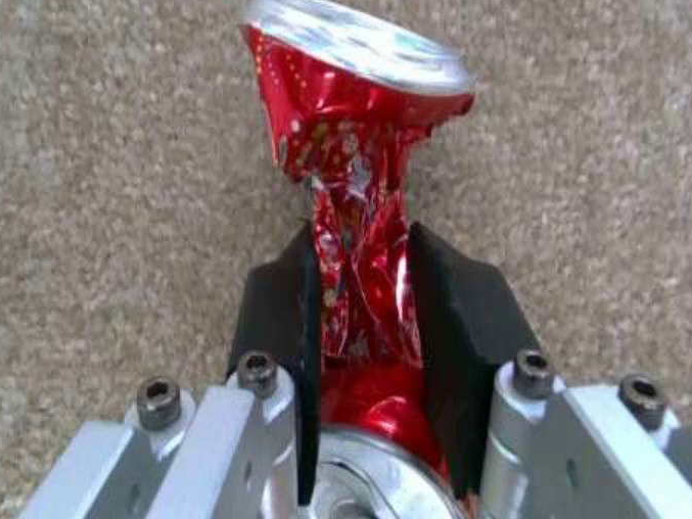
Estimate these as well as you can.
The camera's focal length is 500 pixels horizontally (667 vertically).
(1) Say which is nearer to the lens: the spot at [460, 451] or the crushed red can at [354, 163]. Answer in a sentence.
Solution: The closer one is the spot at [460, 451].
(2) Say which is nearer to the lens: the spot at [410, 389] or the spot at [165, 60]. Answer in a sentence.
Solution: The closer one is the spot at [410, 389].
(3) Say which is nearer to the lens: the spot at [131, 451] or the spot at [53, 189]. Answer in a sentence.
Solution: The closer one is the spot at [131, 451].
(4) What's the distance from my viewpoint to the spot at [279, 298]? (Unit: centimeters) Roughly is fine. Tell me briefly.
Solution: 10 centimetres, roughly.
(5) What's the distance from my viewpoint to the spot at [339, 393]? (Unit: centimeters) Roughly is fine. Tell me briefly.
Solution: Roughly 12 centimetres.
